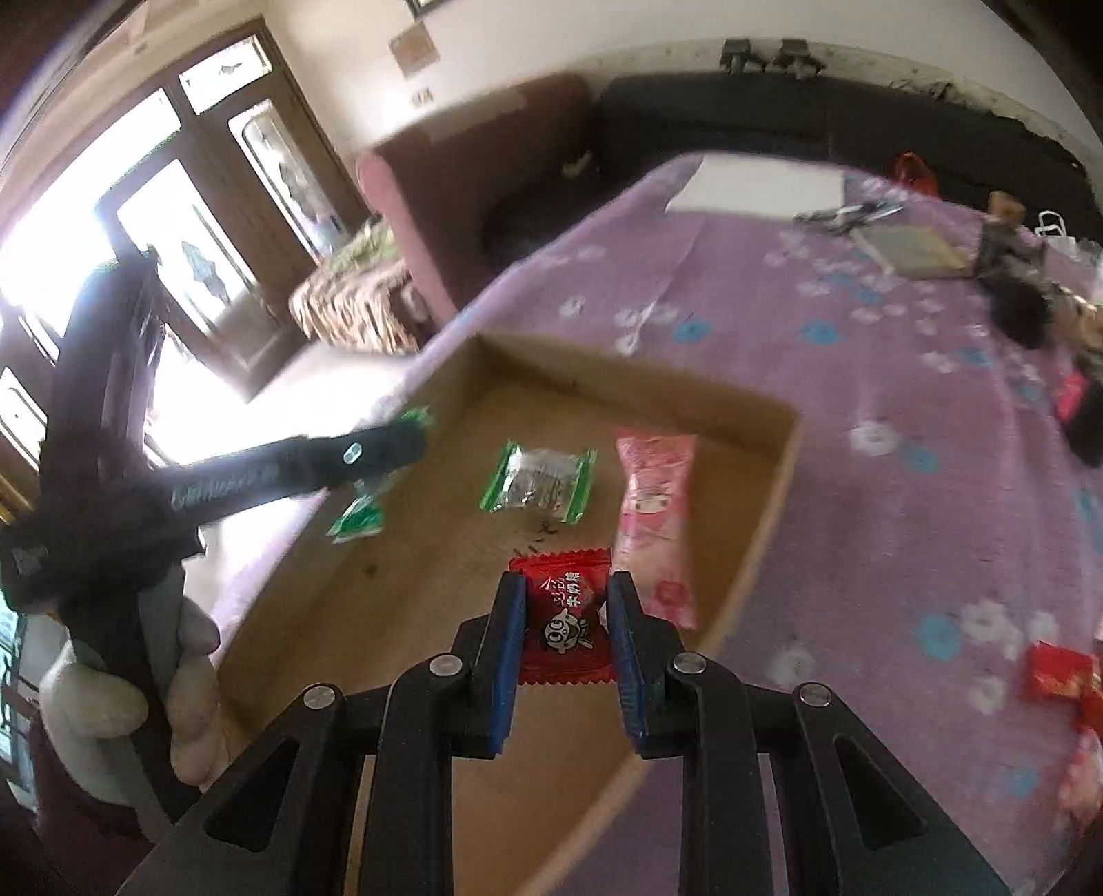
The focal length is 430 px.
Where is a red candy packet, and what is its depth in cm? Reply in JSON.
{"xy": [566, 620], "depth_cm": 11.1}
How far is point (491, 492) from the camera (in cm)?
20.9
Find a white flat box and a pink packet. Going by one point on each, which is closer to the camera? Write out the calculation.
White flat box: pixel (758, 183), depth ≈ 36.6 cm
Pink packet: pixel (655, 510), depth ≈ 17.4 cm
Comparison: 17.4 < 36.6
Closer to the camera: pink packet
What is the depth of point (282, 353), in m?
2.405
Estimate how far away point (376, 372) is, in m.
1.802
